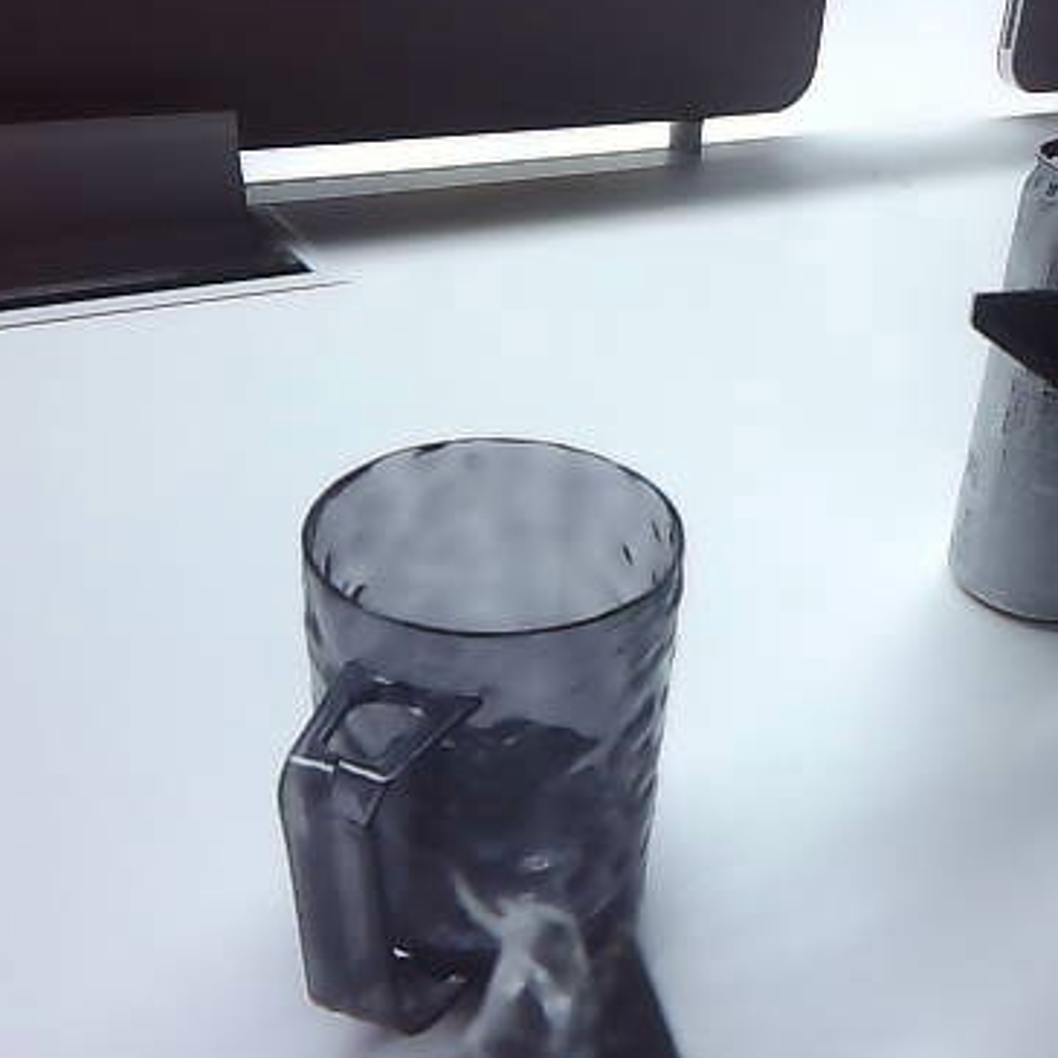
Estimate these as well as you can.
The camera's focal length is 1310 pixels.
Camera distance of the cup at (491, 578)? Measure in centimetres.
31.1 cm or so.

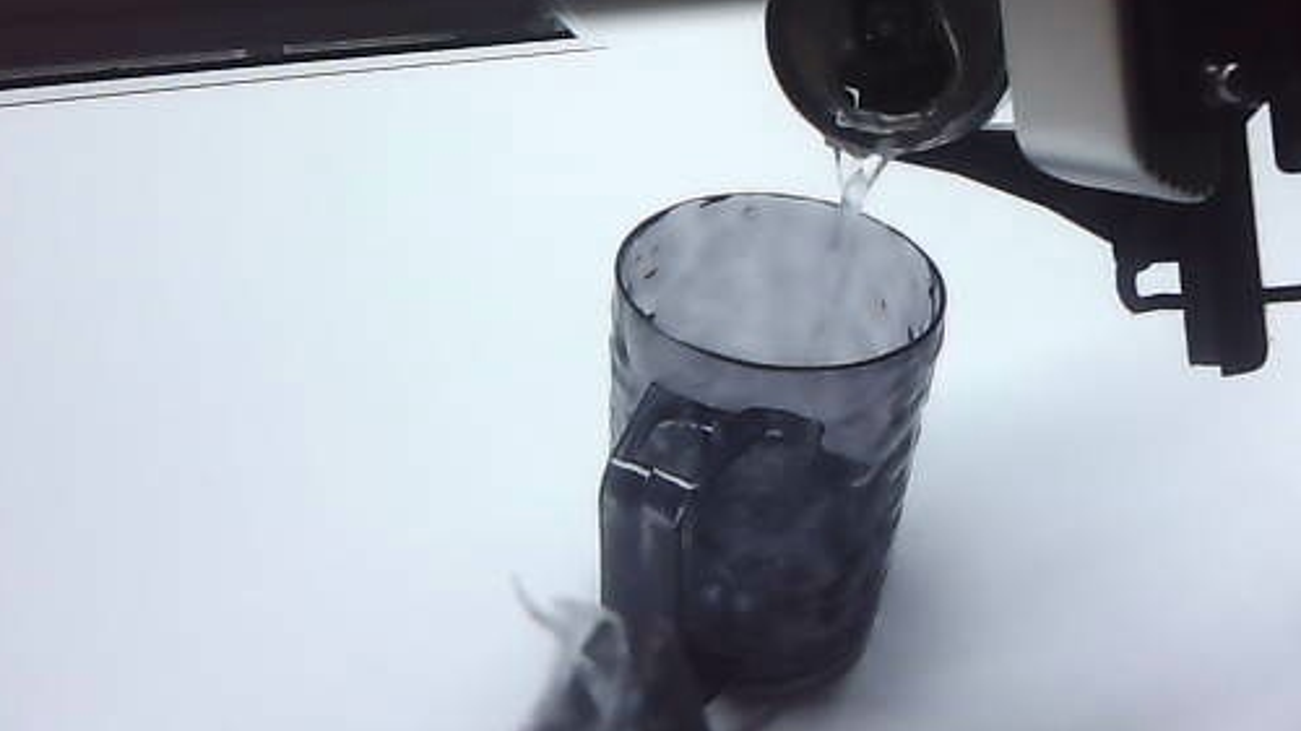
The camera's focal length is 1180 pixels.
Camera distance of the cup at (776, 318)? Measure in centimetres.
31.5 cm or so.

